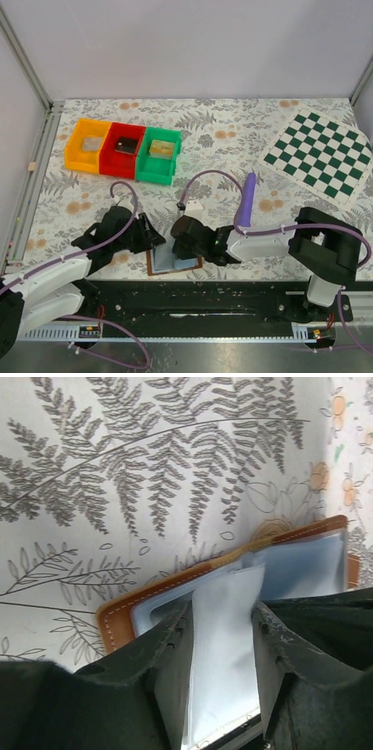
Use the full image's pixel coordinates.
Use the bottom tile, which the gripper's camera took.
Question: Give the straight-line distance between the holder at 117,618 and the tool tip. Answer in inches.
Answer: 1.8 inches away.

